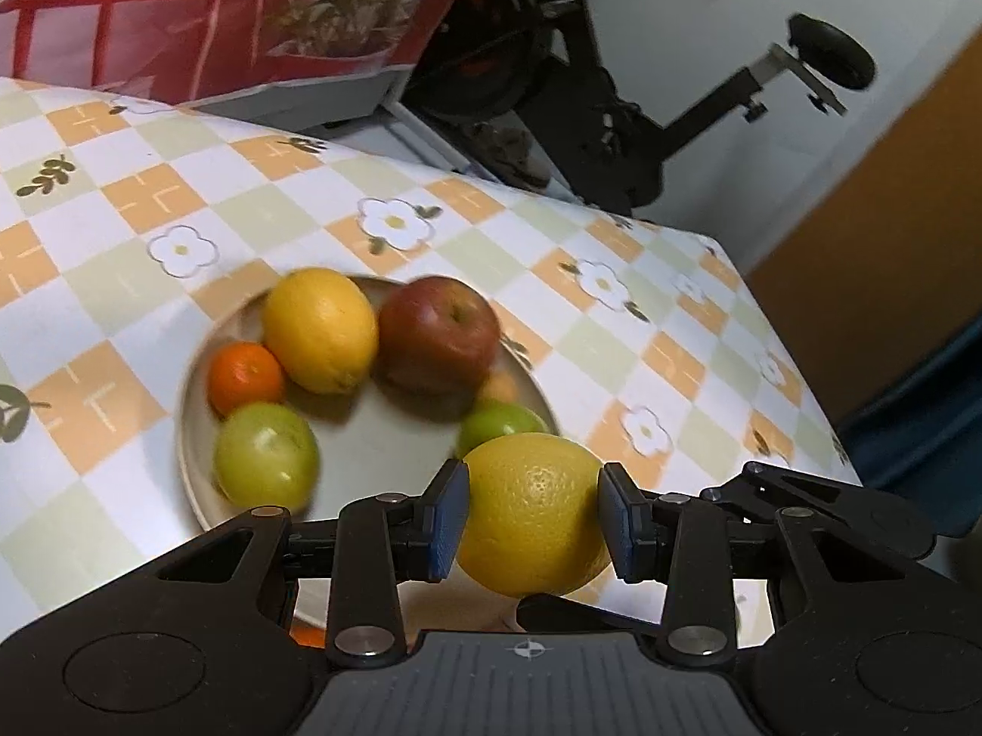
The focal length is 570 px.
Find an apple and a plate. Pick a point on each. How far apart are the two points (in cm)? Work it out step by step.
Apple: at (438, 335), depth ≈ 27.0 cm
Plate: at (191, 435), depth ≈ 20.8 cm
Gap in the image plane ≈ 10.9 cm
Depth gap = 27.0 - 20.8 = 6.2 cm
Straight-line distance = sqrt(gap in the image plane^2 + depth gap^2) = sqrt(10.9^2 + 6.2^2) = 12.5 cm
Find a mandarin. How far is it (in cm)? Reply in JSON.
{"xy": [246, 378], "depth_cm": 22.5}
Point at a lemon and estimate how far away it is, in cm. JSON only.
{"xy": [321, 331], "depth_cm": 24.2}
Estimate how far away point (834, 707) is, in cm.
4.4
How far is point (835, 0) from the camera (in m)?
1.022
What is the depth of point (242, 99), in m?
0.858
